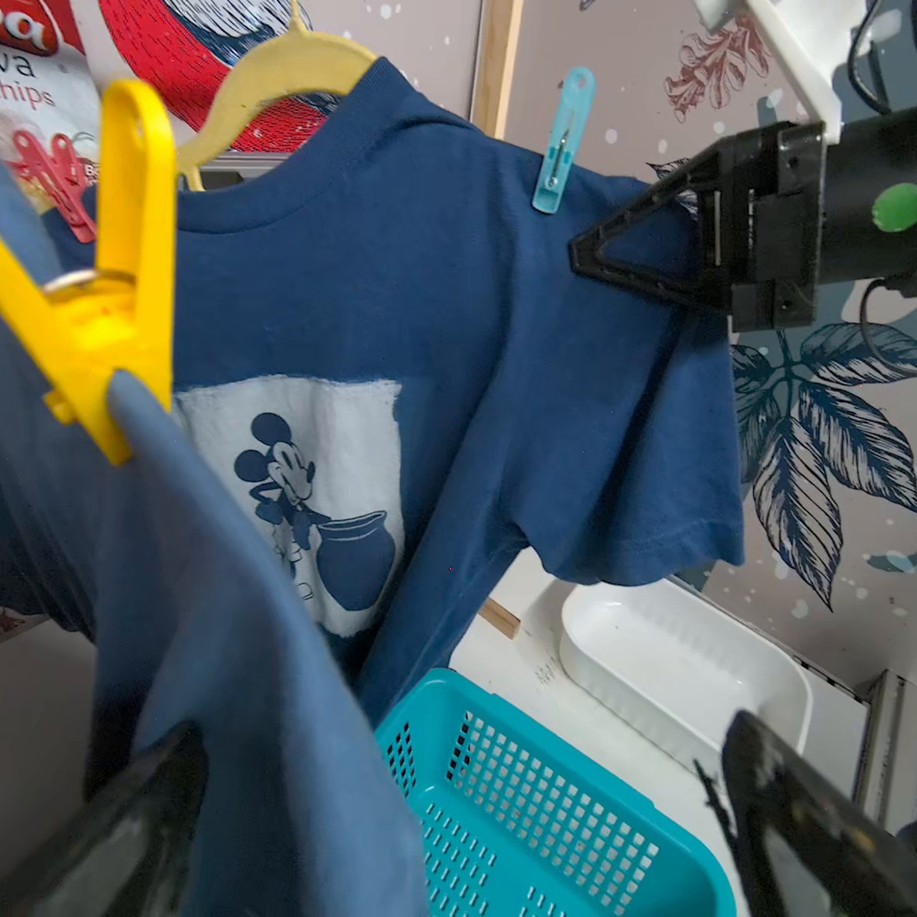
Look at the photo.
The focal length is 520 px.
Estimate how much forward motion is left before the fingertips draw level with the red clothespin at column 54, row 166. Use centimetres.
~32.1 centimetres
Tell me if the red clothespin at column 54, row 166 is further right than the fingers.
nope
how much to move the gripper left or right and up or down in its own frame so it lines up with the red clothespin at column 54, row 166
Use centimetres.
left 26.6 centimetres / up 9.0 centimetres
